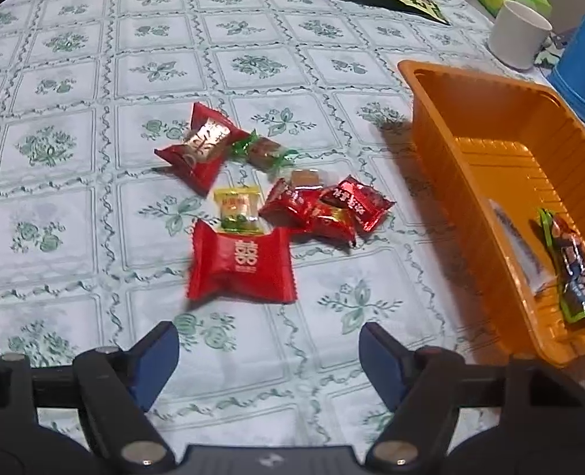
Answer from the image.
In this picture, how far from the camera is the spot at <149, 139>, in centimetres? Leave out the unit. 31.8
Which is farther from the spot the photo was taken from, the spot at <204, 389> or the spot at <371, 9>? spot at <371, 9>
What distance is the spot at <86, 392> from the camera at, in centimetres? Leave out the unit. 7.5
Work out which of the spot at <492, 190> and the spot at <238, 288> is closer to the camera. spot at <238, 288>
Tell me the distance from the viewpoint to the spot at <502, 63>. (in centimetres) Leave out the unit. 54.0
